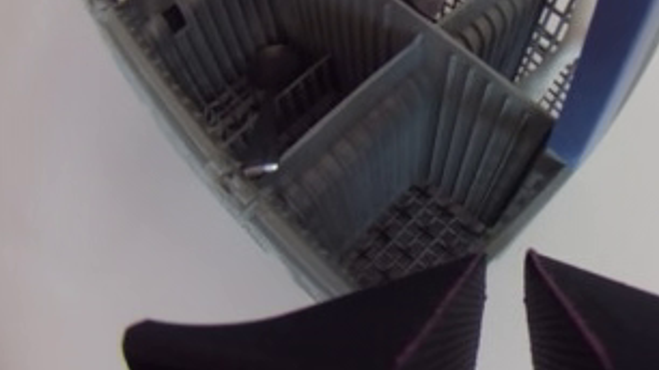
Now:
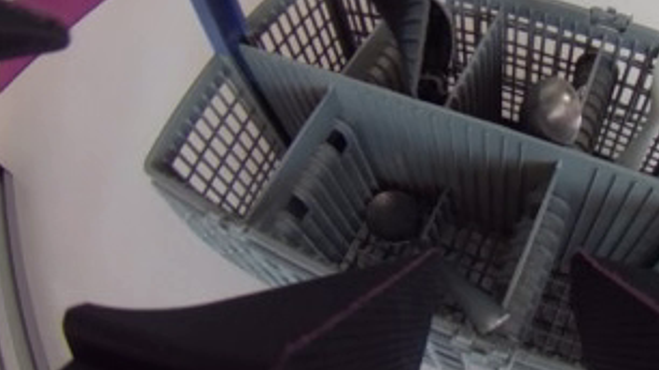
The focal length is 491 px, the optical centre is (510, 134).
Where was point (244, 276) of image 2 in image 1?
[104, 165]
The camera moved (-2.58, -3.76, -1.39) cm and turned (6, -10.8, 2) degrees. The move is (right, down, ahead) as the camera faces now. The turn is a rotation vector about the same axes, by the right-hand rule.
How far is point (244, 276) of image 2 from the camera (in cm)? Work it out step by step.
Match in image 1: (104, 165)
Lens distortion: too large to triangulate
Depth by eye ≈ 25.7 cm
